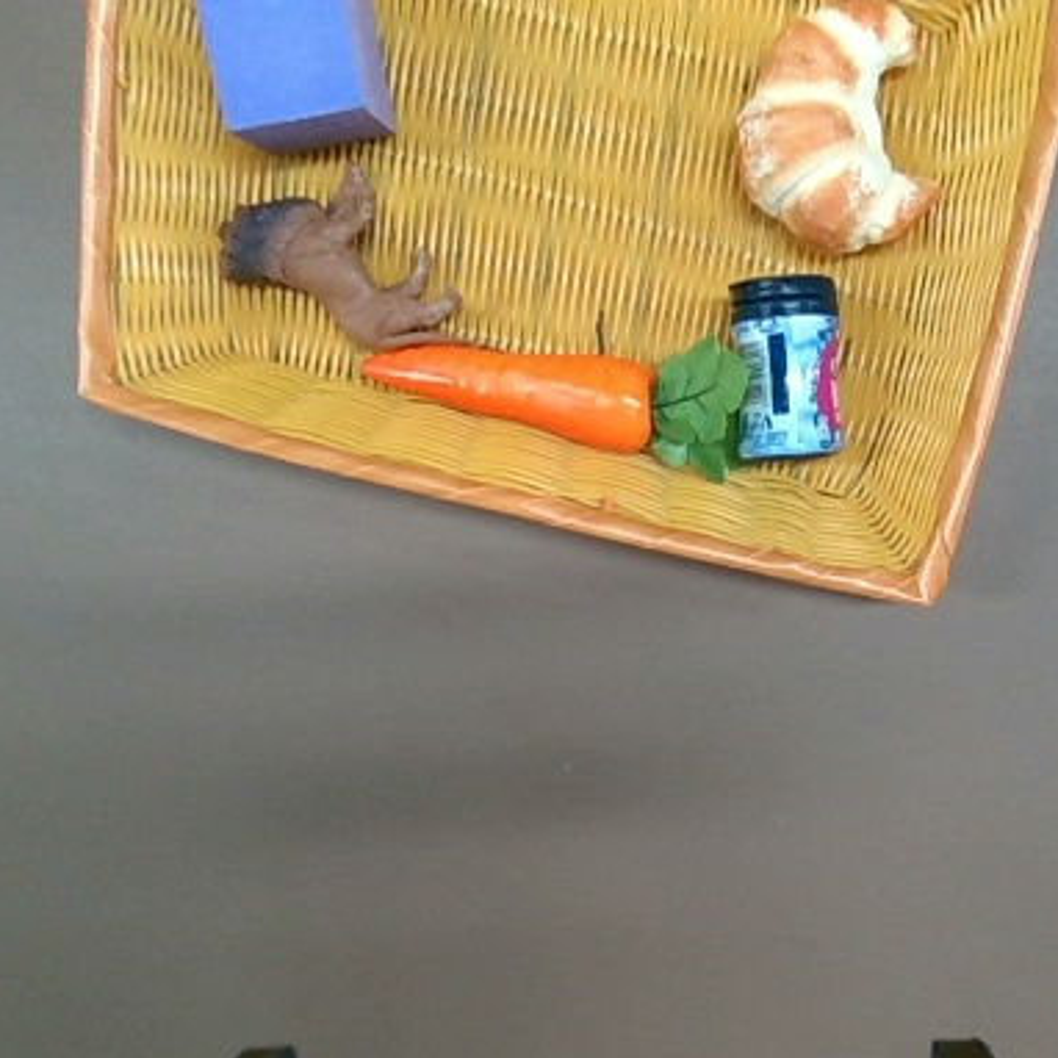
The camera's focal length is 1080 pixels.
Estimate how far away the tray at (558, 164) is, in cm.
45.1
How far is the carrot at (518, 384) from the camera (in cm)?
51.0
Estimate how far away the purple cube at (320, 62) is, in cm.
43.5
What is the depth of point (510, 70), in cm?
48.3
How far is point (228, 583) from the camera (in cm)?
53.2
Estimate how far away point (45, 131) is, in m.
0.50
